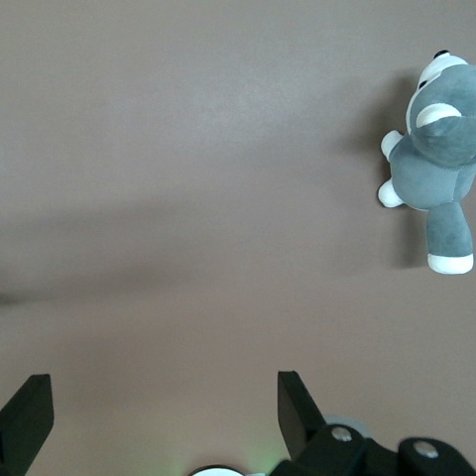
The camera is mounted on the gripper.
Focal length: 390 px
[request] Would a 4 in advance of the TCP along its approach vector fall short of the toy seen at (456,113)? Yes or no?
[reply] Yes
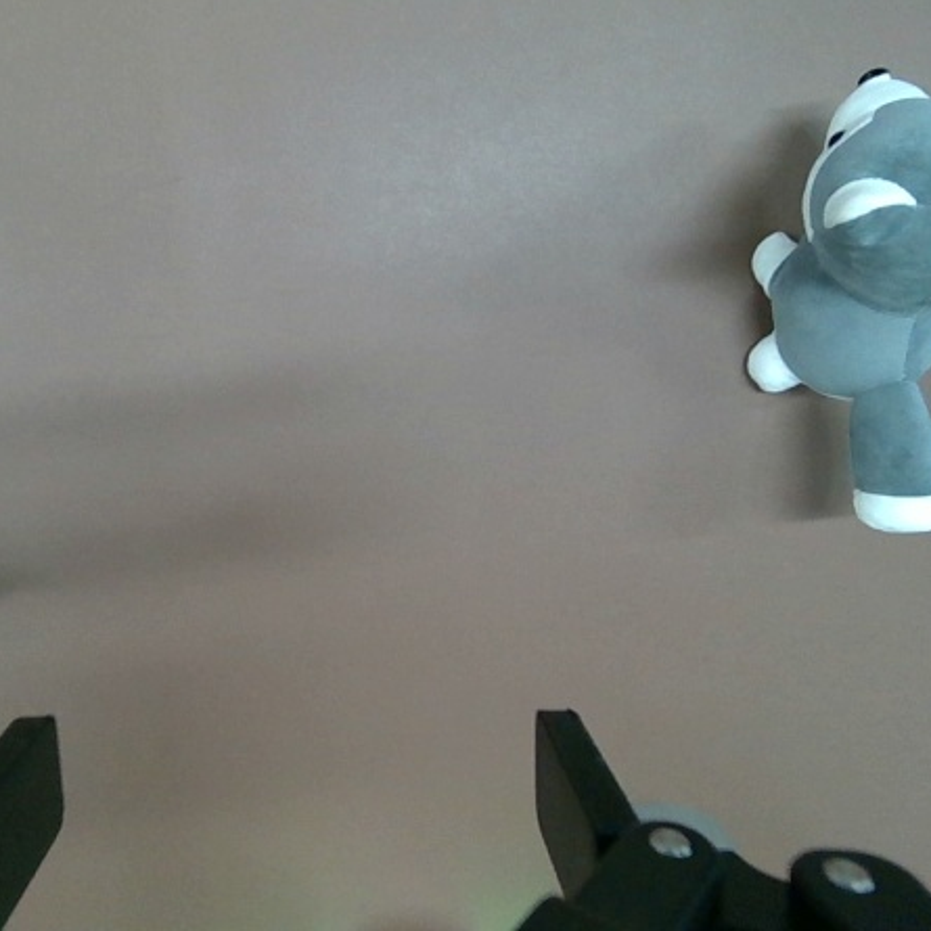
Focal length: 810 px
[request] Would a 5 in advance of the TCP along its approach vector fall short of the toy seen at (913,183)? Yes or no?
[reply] Yes
